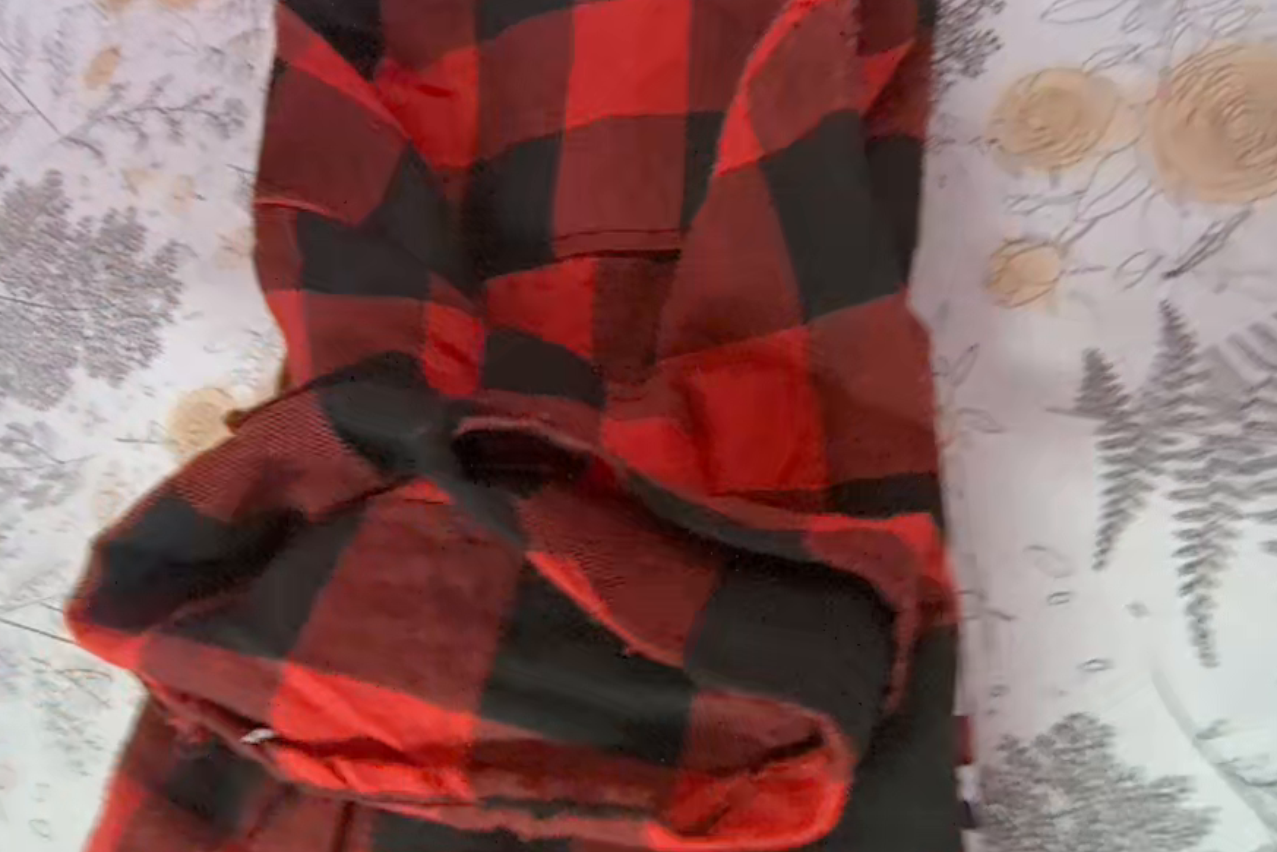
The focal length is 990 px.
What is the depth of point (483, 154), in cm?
32.5
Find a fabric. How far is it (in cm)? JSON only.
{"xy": [534, 619], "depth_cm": 19.3}
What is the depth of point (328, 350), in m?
0.272
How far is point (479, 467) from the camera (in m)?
0.202
